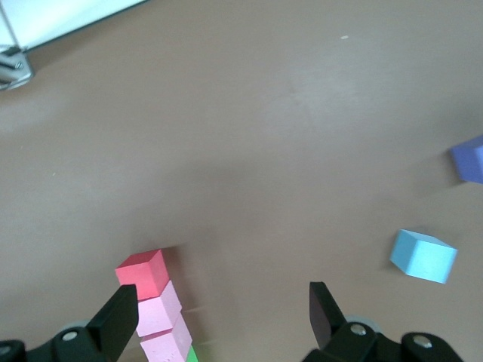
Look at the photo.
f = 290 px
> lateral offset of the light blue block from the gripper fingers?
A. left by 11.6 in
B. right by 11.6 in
B
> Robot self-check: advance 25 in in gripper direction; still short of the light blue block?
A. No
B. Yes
A
